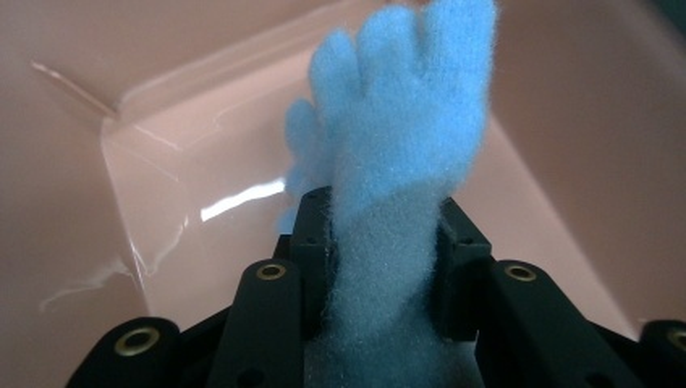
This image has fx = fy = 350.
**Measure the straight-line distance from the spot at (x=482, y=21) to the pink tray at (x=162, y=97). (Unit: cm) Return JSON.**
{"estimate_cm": 15.6}

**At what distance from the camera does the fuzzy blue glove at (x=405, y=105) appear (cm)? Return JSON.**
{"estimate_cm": 8.5}

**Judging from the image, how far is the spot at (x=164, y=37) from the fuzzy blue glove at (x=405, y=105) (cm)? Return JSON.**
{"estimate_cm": 13.2}

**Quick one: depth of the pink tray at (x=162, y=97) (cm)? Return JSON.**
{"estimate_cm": 17.7}

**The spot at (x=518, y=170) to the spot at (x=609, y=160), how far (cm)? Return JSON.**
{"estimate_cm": 3.5}

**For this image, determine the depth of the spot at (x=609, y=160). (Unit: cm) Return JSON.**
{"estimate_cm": 15.0}

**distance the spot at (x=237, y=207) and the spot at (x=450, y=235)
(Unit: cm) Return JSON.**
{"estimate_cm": 11.5}

